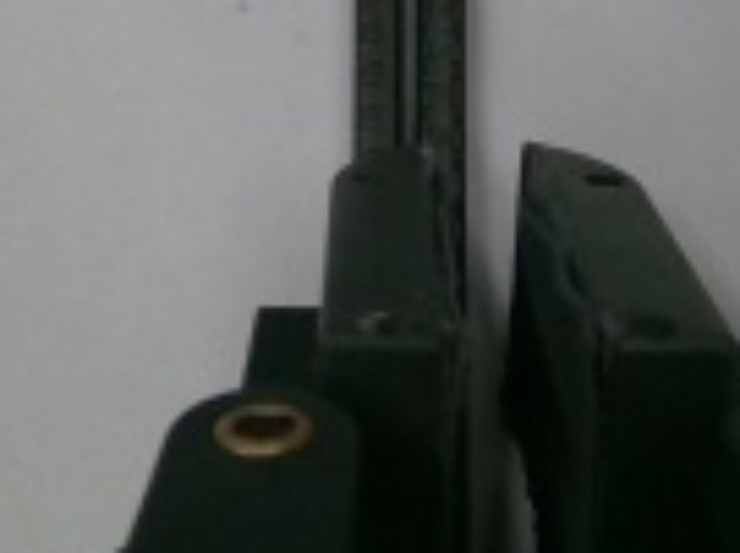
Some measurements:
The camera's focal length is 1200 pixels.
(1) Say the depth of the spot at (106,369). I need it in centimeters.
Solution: Roughly 12.0cm.
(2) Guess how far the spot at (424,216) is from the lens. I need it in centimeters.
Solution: Somewhere near 8.7cm.
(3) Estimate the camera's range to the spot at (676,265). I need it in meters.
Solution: Looks like 0.080m.
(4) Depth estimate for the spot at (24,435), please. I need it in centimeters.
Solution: About 11.9cm from the camera.
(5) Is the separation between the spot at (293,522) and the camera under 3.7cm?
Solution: no
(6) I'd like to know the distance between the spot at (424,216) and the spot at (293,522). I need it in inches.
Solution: Somewhere around 1.2in.
